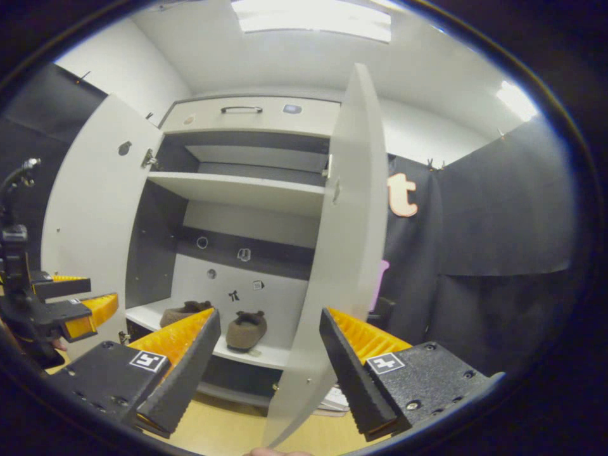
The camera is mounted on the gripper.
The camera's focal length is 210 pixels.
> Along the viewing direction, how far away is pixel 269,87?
Roughly 165.3 cm.
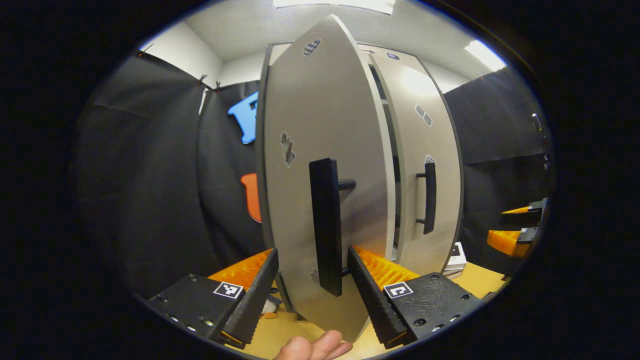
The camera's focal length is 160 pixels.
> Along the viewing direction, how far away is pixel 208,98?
Roughly 65.0 cm.
